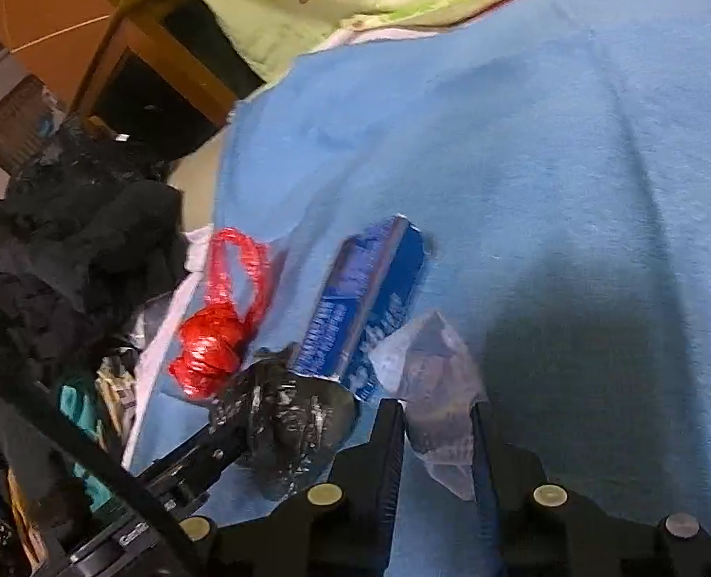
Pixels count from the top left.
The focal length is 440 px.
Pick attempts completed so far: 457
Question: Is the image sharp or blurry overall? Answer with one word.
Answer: Blurry

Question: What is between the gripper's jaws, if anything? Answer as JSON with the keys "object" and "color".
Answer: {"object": "crumpled plastic bag or wrapper", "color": "translucent white"}

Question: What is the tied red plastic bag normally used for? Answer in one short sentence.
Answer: It is normally used for carrying or holding small items.

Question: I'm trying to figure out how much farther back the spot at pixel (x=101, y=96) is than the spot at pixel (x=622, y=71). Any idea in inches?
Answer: Approx. 26 inches.

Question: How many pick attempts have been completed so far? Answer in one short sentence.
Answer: So far, 457 pick attempts have been completed.

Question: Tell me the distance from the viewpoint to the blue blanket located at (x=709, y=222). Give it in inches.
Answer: Approx. 5 inches.

